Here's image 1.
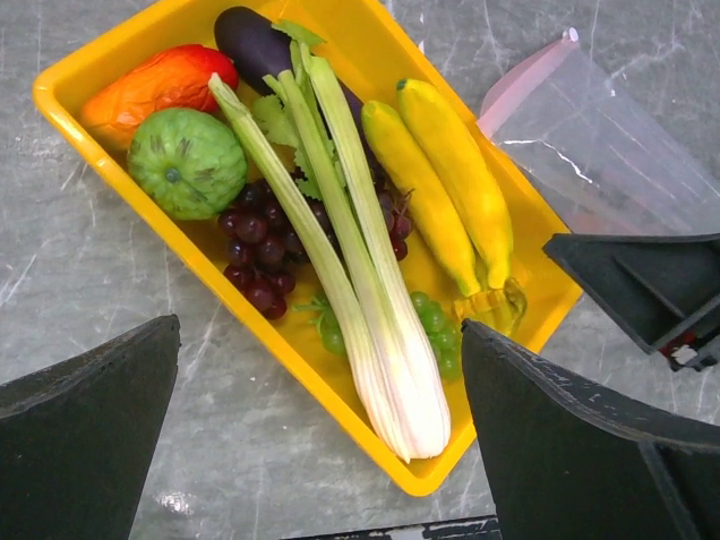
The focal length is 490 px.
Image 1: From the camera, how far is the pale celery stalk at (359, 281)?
32.1 cm.
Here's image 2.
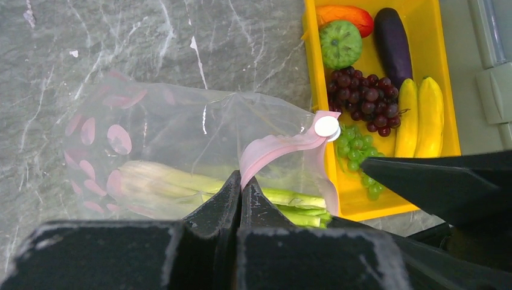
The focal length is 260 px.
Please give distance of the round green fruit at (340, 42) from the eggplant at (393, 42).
13.4 cm.
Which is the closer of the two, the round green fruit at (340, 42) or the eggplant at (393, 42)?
The round green fruit.
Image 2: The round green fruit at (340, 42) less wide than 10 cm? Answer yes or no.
Yes.
